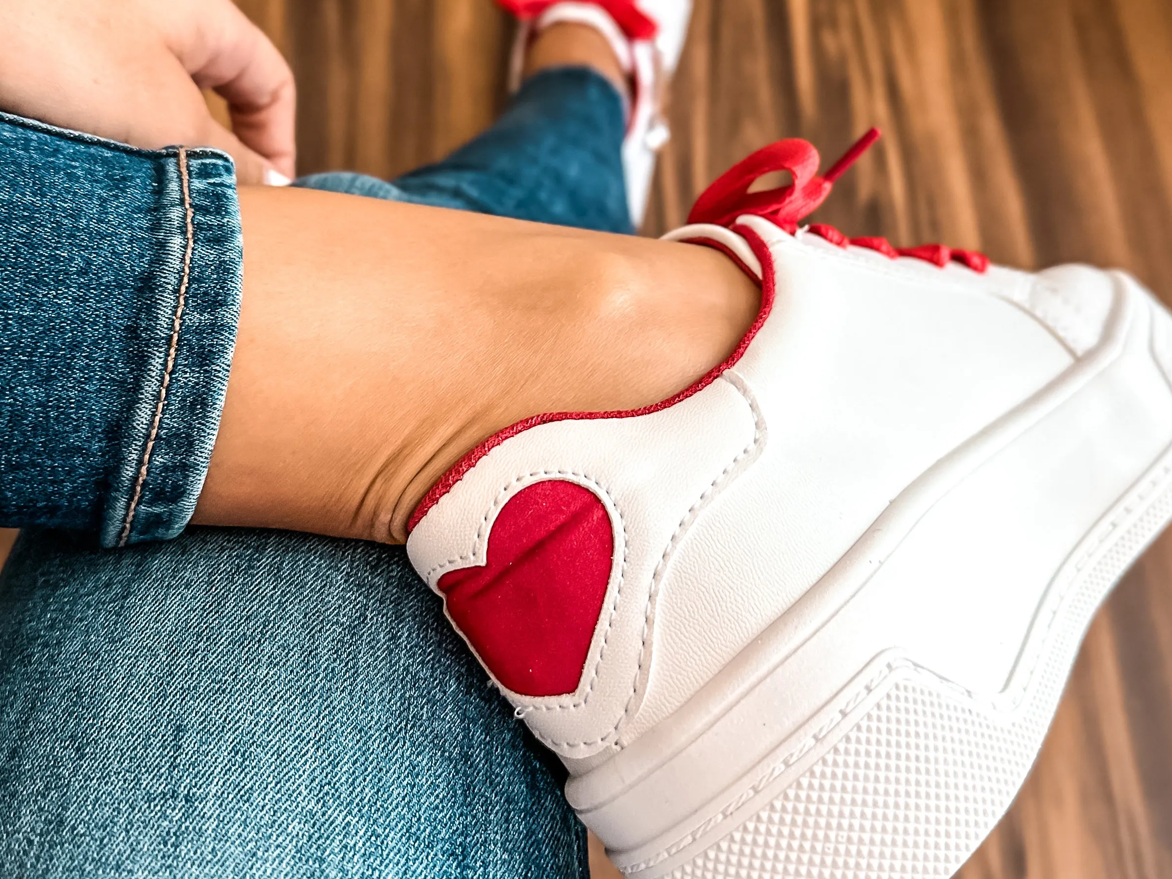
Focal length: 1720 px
How far away does the white leather upper near (783, 463) sit from the point where this was shot (metres)? Answer in JSON.
Answer:
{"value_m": 0.520}
How far away does the white rubber sole near (888, 724) sit from the point where this was shot (metres)? Answer in JSON.
Answer:
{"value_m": 0.509}
